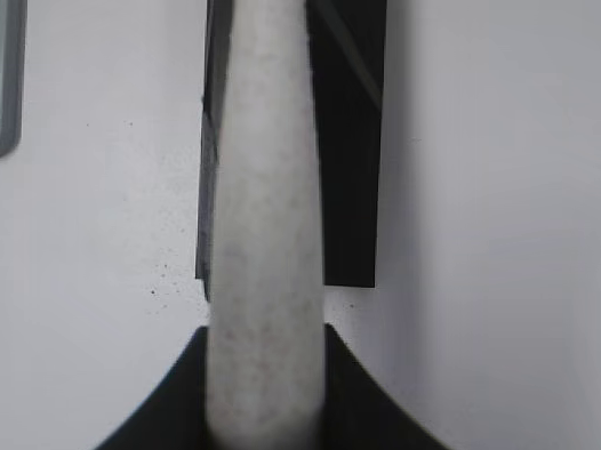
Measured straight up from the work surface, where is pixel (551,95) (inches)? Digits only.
0.0
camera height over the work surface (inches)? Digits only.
9.7
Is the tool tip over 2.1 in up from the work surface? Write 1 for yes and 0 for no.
1
